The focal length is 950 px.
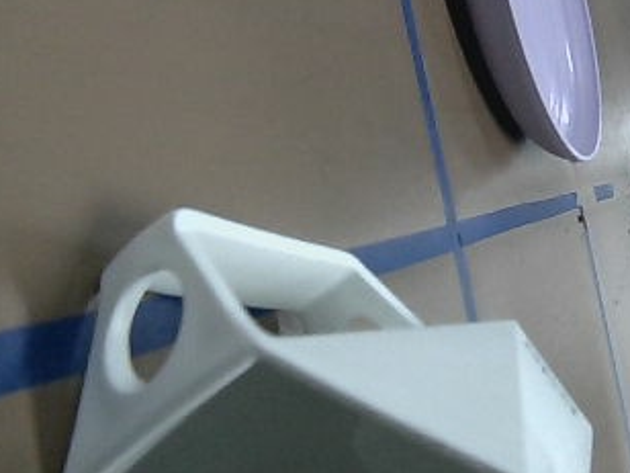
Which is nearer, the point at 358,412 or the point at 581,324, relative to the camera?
the point at 358,412

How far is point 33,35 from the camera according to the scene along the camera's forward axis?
0.18m

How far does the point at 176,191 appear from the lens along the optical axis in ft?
0.68

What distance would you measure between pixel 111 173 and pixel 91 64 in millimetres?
21

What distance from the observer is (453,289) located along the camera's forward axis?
0.34m

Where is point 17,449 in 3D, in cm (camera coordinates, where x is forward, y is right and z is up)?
(15.8, -4.6, -3.3)

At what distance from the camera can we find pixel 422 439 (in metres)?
0.14

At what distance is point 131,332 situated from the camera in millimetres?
182

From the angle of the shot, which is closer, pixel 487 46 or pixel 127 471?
pixel 127 471

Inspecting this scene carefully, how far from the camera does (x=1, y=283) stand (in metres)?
0.16

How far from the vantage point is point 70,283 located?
17.5 centimetres

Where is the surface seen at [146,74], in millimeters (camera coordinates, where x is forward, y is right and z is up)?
(206, -35, 34)

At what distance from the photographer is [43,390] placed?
165 millimetres

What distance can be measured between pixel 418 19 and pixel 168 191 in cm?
19.0

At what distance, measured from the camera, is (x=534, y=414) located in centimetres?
15.7

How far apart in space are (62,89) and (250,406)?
73mm

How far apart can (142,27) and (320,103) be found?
79mm

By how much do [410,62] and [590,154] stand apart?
174 millimetres

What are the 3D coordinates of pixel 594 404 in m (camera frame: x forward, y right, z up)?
(0.503, 0.152, -0.092)

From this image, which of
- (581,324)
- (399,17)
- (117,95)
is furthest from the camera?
(581,324)

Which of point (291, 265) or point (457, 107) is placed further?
point (457, 107)

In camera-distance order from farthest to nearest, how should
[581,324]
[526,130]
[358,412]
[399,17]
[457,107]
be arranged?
[581,324] → [526,130] → [457,107] → [399,17] → [358,412]
